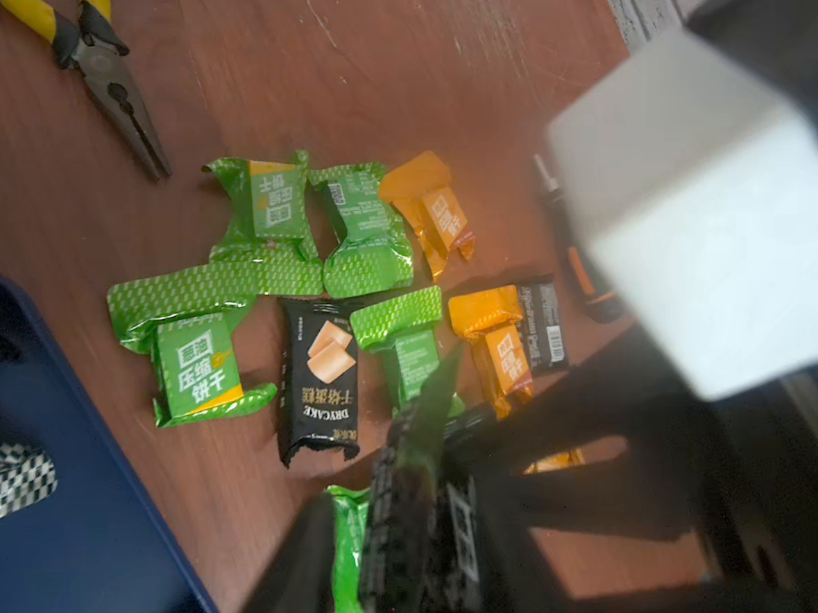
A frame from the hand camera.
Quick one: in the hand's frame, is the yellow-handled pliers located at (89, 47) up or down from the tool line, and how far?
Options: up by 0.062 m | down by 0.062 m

up by 0.062 m

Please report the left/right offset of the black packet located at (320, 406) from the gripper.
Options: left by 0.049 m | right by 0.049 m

left by 0.049 m

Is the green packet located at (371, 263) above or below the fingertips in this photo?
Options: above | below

above

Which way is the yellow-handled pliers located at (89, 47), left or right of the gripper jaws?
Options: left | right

left

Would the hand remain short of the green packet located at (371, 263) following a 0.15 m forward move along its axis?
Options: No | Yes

Yes

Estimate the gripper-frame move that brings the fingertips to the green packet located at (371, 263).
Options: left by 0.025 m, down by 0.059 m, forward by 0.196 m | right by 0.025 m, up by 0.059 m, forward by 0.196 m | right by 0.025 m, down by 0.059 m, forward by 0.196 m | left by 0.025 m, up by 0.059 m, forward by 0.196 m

left by 0.025 m, down by 0.059 m, forward by 0.196 m

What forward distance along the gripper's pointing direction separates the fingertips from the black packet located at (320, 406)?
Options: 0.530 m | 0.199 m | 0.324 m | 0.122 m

0.122 m

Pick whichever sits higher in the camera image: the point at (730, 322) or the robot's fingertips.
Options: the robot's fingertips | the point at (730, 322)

the point at (730, 322)

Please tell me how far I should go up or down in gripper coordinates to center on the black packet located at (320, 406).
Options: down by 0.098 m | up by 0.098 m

down by 0.098 m

